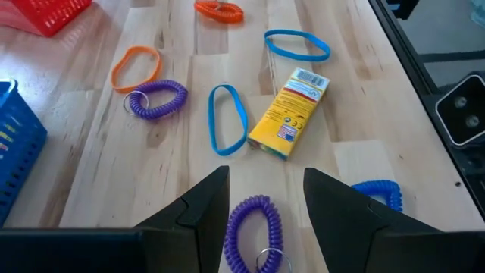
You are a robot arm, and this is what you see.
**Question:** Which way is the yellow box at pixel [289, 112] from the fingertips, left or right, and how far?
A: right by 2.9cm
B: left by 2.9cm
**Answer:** A

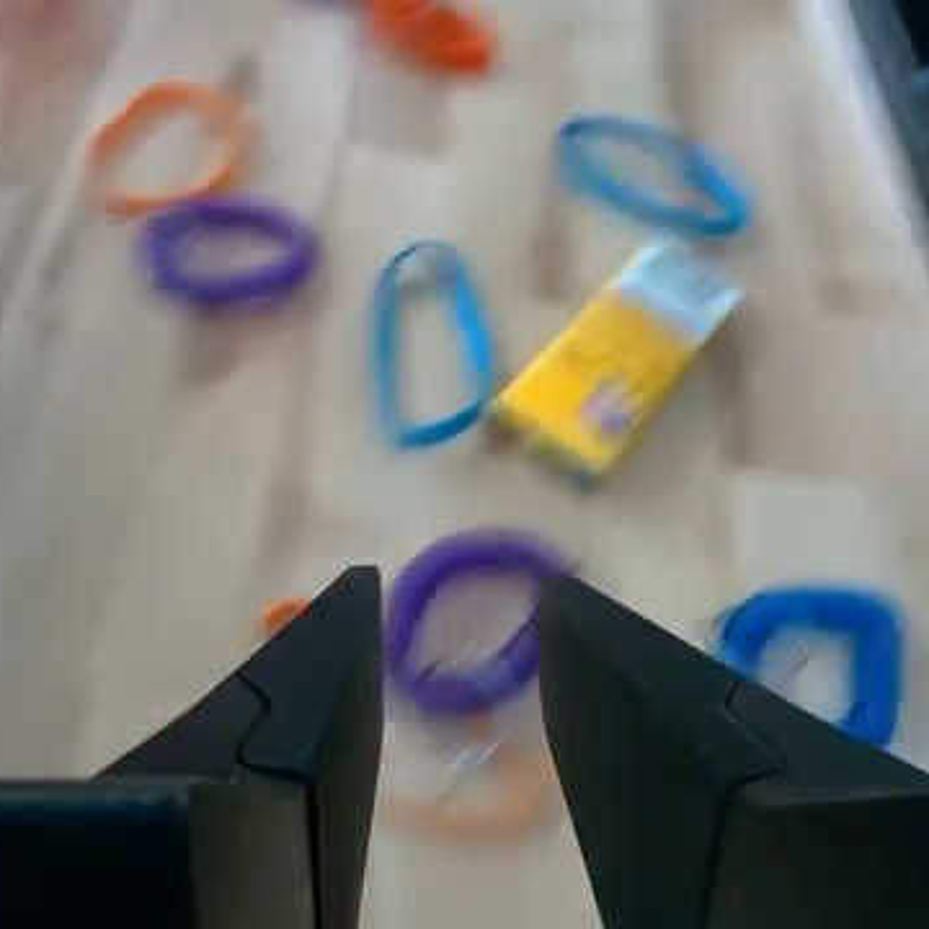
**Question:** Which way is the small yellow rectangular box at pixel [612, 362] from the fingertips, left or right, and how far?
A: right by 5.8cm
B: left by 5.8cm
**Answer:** A

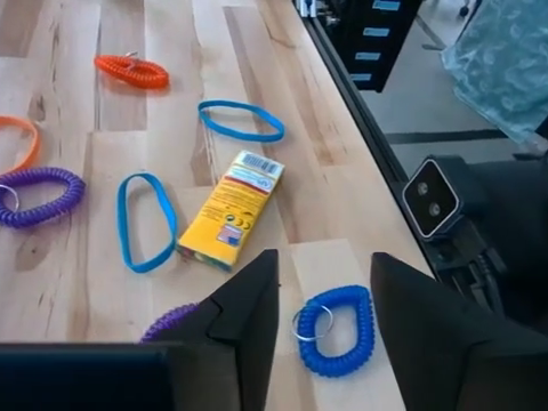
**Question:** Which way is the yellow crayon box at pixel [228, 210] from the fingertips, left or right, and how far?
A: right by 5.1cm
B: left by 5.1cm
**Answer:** B

